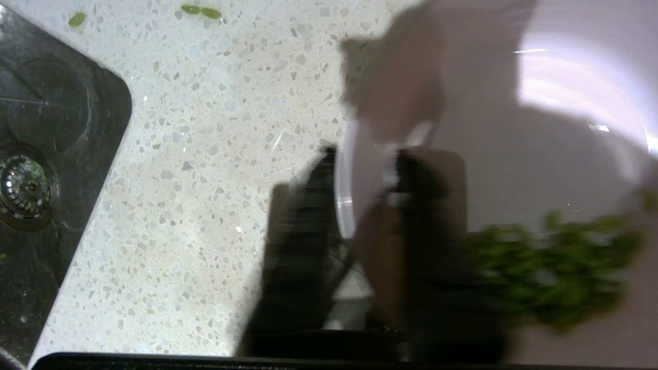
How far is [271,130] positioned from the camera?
6.10 inches

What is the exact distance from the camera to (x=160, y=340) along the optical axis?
0.18m

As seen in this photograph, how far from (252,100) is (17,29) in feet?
0.43

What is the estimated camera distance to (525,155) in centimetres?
13.7

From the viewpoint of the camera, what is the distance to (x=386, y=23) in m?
0.14

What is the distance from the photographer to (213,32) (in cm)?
15.4

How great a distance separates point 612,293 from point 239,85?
6.93 inches

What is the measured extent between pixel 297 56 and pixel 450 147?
0.253 ft

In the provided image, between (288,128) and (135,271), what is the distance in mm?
110

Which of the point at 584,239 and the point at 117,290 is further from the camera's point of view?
the point at 117,290

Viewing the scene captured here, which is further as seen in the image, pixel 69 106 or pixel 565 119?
pixel 69 106

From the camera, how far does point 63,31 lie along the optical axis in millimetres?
166

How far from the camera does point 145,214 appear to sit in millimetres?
169

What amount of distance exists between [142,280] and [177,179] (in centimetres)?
5.8

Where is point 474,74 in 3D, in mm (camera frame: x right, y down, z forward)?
(57, -46, 131)

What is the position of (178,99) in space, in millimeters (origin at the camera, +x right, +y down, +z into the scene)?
(-73, -43, 160)

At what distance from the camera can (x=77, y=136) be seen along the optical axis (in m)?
0.17

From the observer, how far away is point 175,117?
0.530 feet

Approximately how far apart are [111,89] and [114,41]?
0.02 m

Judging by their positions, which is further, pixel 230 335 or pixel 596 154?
pixel 230 335

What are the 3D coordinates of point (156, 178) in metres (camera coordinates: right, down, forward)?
(-0.086, -0.006, 0.166)
